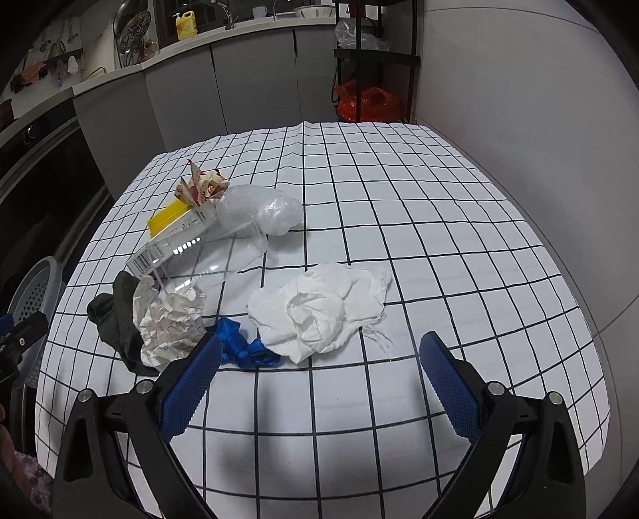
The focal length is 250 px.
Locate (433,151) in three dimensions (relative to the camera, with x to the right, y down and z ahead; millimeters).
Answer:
(206, -222, 379)

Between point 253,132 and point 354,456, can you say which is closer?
point 354,456

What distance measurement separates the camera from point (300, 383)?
0.514 feet

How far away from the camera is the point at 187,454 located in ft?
0.389

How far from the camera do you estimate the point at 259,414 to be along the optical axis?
0.142 metres

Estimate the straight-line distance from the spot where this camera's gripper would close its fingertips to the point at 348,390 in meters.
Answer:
0.052

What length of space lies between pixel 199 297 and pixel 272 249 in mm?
94

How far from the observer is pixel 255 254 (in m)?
0.231

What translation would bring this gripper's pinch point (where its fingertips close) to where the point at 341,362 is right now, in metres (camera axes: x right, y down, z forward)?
(0.013, 0.027, 0.036)

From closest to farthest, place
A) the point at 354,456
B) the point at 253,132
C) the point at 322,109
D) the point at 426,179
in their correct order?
the point at 354,456, the point at 426,179, the point at 253,132, the point at 322,109

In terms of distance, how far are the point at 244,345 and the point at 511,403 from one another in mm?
155

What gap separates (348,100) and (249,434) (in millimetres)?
923

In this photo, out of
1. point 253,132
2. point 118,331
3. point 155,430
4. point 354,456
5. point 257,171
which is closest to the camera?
point 155,430

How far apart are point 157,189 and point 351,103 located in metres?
0.680

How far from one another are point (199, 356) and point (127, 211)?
397 millimetres

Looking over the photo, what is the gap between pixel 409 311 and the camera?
0.616ft

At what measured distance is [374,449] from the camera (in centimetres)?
12.5

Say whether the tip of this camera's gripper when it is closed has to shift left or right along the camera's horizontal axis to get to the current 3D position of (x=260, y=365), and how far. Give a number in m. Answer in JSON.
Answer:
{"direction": "left", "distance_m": 0.044}

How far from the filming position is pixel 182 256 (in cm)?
23.8

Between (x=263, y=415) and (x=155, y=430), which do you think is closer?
(x=155, y=430)

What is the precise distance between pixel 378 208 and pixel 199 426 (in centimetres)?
27.6

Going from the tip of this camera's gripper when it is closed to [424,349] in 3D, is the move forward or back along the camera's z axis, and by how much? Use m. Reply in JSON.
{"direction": "back", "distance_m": 0.024}

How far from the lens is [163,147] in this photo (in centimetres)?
93.4

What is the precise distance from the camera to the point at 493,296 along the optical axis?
189 millimetres

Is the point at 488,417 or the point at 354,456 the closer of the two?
the point at 488,417

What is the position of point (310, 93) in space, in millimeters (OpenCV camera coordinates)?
(-47, -790, 872)

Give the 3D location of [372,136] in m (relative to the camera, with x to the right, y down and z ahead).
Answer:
(0.099, -0.263, 0.415)
